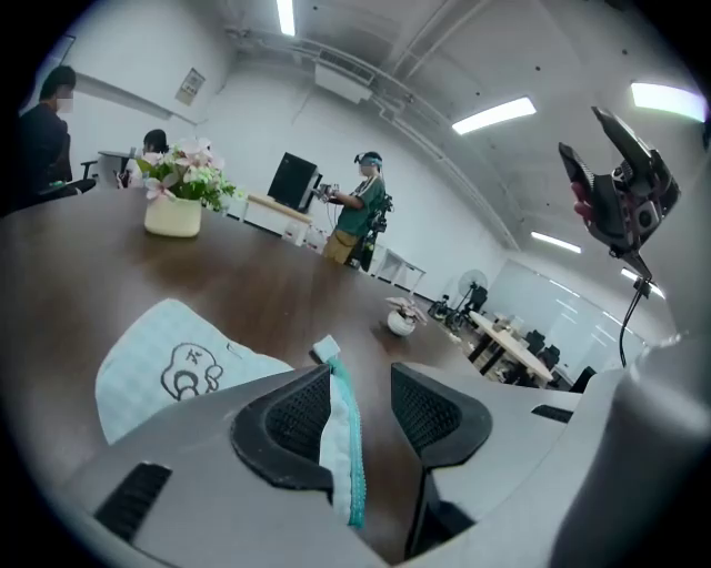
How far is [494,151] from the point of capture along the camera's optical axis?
7.830ft

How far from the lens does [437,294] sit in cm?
441.4

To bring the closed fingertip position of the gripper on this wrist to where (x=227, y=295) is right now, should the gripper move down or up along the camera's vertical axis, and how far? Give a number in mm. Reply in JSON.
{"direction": "up", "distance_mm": 35}

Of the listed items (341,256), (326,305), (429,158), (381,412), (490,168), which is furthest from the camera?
(429,158)

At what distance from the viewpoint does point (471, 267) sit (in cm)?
433.0

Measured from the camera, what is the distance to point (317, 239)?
2.845 metres

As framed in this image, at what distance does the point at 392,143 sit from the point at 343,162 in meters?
1.051

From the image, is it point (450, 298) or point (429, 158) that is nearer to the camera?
point (429, 158)

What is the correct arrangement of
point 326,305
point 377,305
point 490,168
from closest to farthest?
point 326,305 → point 377,305 → point 490,168

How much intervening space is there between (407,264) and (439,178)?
84.41 inches

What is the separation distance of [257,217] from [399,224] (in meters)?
2.838

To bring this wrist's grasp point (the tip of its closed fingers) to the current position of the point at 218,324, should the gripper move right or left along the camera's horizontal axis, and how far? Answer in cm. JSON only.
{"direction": "left", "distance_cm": 17.7}

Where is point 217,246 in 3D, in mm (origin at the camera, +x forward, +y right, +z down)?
(295, -310, -78)

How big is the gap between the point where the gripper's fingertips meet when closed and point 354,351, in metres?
0.155

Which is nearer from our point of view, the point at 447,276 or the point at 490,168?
the point at 490,168

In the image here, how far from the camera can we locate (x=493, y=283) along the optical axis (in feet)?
15.190

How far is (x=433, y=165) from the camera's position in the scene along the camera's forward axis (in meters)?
3.012

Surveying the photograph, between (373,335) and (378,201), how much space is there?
154.2cm

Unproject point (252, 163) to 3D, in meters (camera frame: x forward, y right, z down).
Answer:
(2.354, -1.955, -2.160)

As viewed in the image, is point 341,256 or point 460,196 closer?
point 341,256

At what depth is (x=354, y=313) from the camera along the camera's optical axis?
365 mm

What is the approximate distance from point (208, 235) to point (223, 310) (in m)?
0.264

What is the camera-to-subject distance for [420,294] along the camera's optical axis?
4.285 metres

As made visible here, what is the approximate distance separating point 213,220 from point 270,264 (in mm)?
286

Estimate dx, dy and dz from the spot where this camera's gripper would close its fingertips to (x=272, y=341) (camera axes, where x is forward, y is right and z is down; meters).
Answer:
(0.081, -0.118, 0.019)

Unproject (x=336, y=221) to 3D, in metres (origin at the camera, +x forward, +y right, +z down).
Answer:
(3.112, -0.484, -1.190)

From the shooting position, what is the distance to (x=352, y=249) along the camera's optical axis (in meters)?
1.889
